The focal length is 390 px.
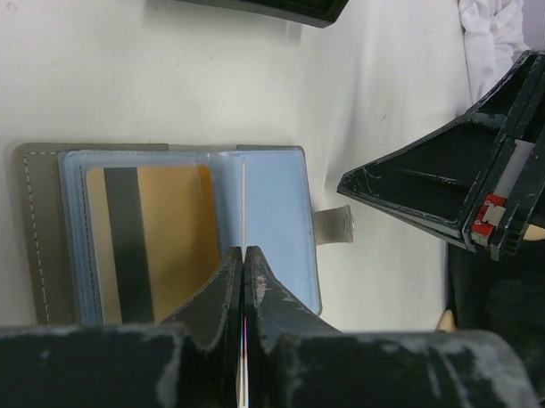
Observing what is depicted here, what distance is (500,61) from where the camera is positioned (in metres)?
0.648

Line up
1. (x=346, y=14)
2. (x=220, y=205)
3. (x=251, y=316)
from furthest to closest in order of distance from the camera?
(x=346, y=14) → (x=220, y=205) → (x=251, y=316)

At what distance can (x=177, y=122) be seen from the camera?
0.168m

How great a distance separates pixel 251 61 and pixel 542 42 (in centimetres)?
73.3

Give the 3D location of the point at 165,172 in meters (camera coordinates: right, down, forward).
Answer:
(-0.042, -0.012, 0.148)

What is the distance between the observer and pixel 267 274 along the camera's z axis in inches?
4.38

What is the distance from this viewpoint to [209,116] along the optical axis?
0.602 ft

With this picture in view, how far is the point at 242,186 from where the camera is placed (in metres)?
0.182

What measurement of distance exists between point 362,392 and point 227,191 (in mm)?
147

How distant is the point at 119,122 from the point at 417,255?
332 millimetres

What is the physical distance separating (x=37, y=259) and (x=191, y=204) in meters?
0.060

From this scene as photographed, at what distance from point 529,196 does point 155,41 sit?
6.92 inches

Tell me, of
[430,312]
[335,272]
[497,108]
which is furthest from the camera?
[430,312]

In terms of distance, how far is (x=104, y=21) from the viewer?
0.144 m

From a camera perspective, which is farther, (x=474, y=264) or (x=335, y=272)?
(x=474, y=264)

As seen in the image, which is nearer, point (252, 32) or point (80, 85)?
point (80, 85)

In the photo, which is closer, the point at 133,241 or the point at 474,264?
the point at 133,241

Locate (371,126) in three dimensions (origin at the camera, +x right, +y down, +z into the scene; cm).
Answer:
(8.3, -6.6, 33.1)

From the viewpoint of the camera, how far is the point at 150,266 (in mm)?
139

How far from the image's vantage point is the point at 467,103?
24.24 inches

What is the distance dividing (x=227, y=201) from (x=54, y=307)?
0.081 meters

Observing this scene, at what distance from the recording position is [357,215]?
0.298 metres

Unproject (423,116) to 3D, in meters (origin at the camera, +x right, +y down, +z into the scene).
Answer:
(0.168, -0.099, 0.443)
